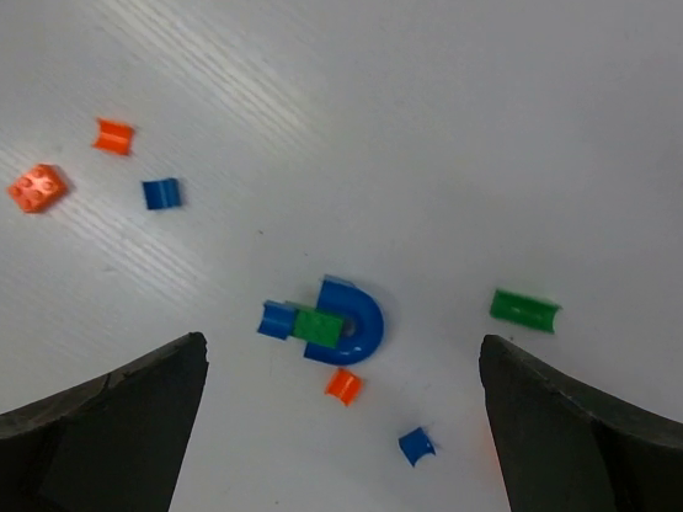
If the camera had to dodge the orange-red lego at <41, 186>, which way should it dodge, right or left? right
An instruction says 'move ___ from the green brick at <319, 328> to reach the orange-red lego at <41, 186>' in the camera's view. Which word would make it wrong, right or left? right
If you crop this photo a little at a time from the bottom edge, which of the green brick at <319, 328> or the orange-red lego at <41, 186> gets cut off first? the green brick
